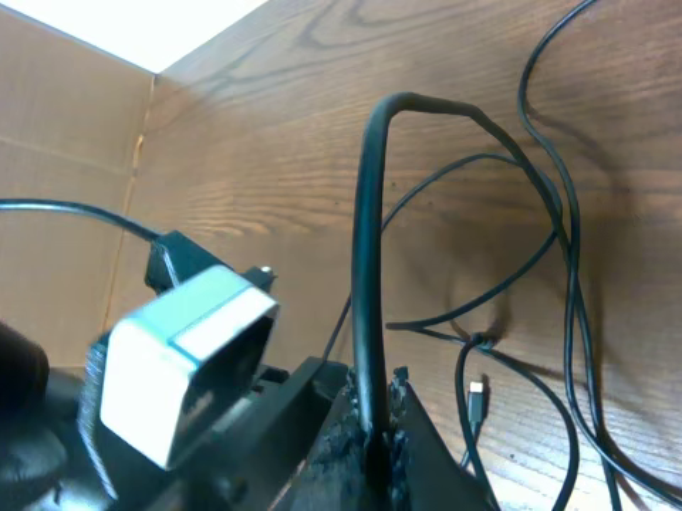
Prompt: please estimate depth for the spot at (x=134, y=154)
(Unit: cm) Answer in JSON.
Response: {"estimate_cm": 94.3}

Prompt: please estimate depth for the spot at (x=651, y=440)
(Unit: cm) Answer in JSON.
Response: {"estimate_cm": 24.1}

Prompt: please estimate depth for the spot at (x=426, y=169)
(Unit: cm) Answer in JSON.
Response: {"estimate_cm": 38.9}

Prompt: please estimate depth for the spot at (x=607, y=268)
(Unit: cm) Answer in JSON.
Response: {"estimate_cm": 27.2}

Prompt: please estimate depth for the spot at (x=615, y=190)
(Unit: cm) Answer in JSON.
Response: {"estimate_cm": 27.5}

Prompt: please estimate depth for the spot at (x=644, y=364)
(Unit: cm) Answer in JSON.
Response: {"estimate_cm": 24.9}

